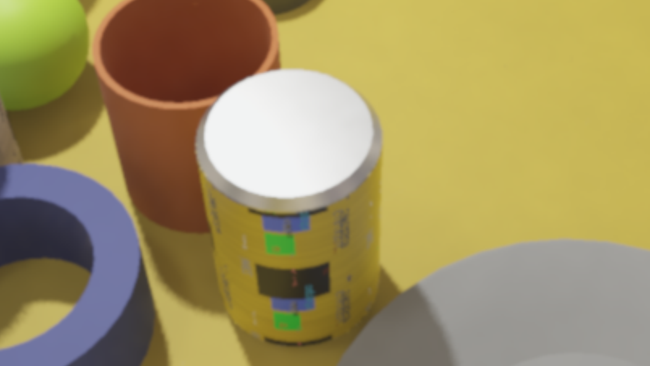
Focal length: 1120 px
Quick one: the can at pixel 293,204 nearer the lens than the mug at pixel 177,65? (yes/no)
yes
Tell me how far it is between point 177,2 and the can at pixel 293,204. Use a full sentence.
Taking depth into account, point 177,2 and the can at pixel 293,204 are 15.6 centimeters apart.
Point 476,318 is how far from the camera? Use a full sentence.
The camera is separated from point 476,318 by 50.6 centimeters.
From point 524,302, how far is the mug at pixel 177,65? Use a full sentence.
Point 524,302 and the mug at pixel 177,65 sit about 21.0 centimeters from each other.
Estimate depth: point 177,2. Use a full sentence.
From the lens, point 177,2 is about 53.9 centimeters away.
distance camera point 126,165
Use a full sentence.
In this image, the depth of point 126,165 is roughly 53.7 centimeters.
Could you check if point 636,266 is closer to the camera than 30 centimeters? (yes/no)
no
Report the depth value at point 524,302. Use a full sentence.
The distance from the camera to point 524,302 is 51.0 centimeters.
